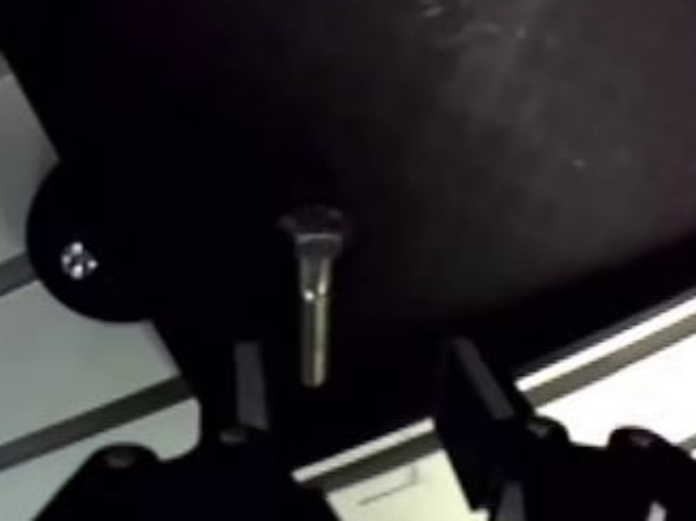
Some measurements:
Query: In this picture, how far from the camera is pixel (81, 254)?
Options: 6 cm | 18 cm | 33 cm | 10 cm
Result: 18 cm
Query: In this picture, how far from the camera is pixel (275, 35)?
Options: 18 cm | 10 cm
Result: 18 cm
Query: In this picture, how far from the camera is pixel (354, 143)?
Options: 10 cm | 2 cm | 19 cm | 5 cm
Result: 19 cm
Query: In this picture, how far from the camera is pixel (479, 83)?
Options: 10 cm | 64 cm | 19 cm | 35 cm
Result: 19 cm
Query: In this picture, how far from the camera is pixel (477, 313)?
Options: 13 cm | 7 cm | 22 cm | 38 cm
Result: 22 cm
